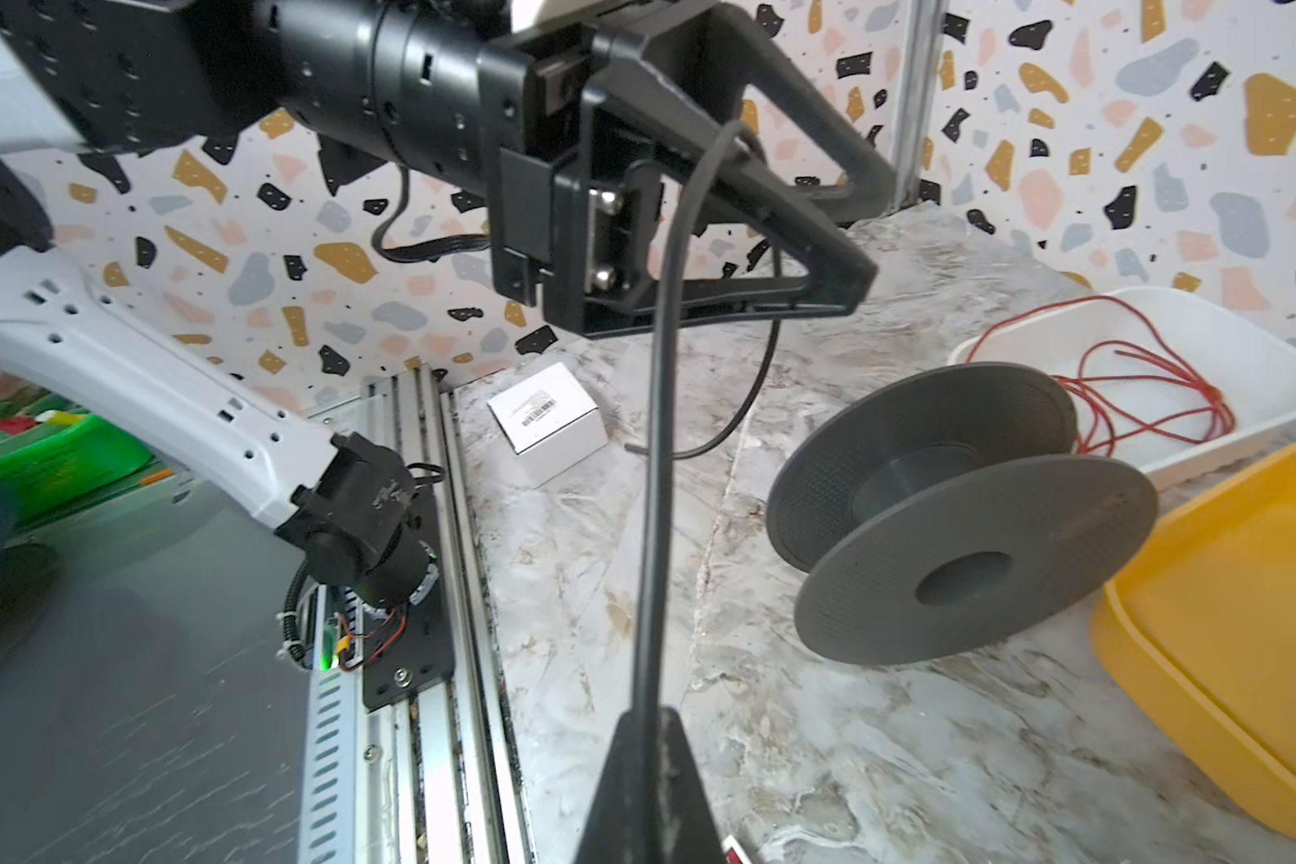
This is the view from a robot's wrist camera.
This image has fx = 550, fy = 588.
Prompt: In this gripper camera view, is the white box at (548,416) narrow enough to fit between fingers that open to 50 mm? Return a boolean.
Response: False

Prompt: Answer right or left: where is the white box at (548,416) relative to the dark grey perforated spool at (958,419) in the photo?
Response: Left

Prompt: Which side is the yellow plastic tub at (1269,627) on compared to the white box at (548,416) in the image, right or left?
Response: Right

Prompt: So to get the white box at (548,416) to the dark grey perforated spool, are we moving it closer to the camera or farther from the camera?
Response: Closer

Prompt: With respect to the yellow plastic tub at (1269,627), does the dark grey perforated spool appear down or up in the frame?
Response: Up

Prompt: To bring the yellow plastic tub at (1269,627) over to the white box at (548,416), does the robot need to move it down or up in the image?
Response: Up

